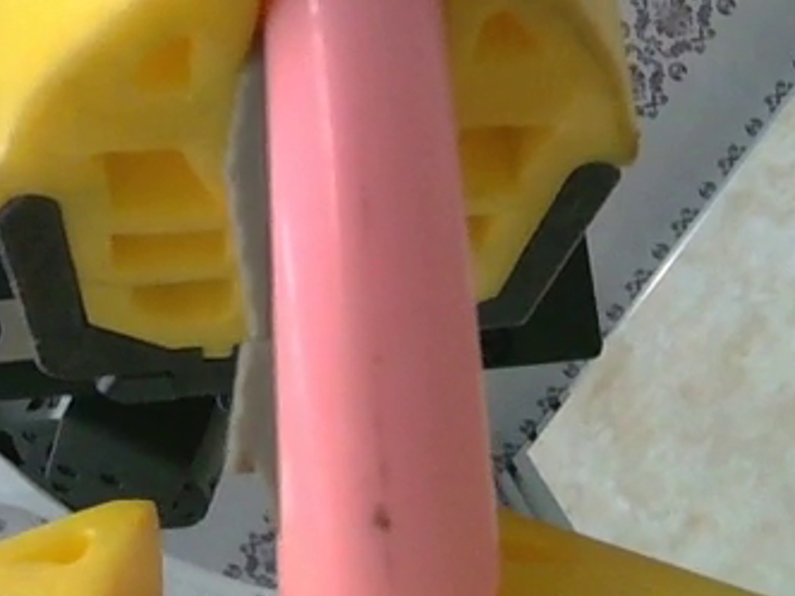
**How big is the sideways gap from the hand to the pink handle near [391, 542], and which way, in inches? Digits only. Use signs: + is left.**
-0.2

